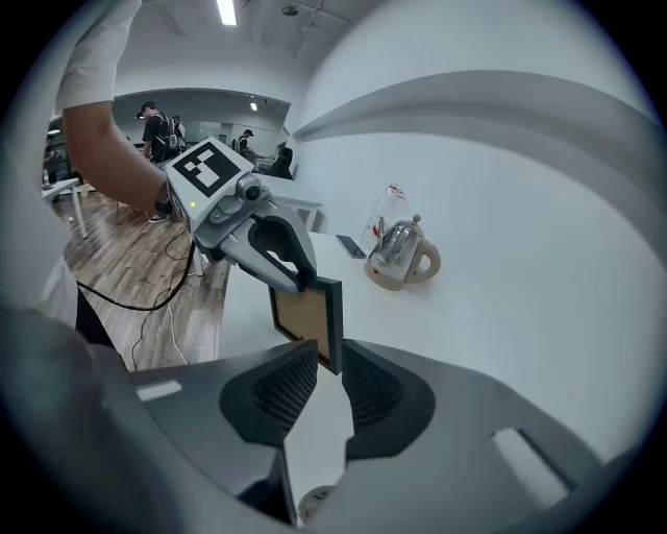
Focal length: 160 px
Work out how far the steel kettle at <401, 255> is from the camera's viewpoint. Tell me briefly.
Maybe 45.6 cm.

Tell me how far into the scene the point at <349, 150> sits, measured from the camera. Tell me briefly.
Around 101.4 cm.

Can you tell me which is farther away, the point at <263, 207> or the point at <288, 188>? Answer in a sentence.
The point at <288, 188> is the more distant one.

